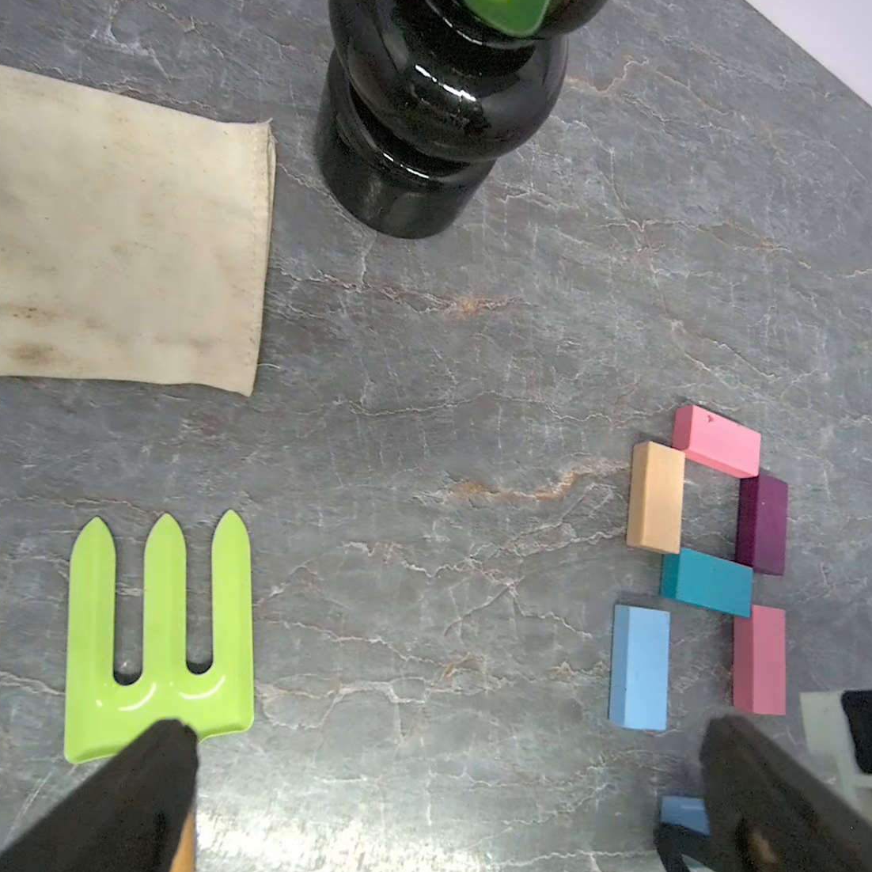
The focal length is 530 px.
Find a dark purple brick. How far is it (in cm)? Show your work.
Position in the image: (763, 521)
Opposite edges: (759, 573), (765, 471)
Apparent size = √((765 − 759)² + (573 − 471)²) = 102 px
Physical size ≈ 6.3 cm
Distance = focal length × physical size ÷ apparent size = 530 × 6.3 ÷ 102 = 32.7 cm
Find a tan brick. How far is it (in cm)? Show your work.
Position in the image: (654, 494)
Opposite edges: (653, 551), (659, 444)
Apparent size = √((659 − 653)² + (551 − 444)²) = 107 px
Physical size ≈ 6.0 cm
Distance = focal length × physical size ÷ apparent size = 530 × 6.0 ÷ 107 = 29.7 cm
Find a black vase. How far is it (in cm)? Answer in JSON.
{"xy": [426, 108], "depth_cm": 21.2}
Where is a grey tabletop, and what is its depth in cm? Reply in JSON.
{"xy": [411, 471], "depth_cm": 28.0}
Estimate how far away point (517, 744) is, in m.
0.278
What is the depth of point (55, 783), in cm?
20.8
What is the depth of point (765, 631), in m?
0.336
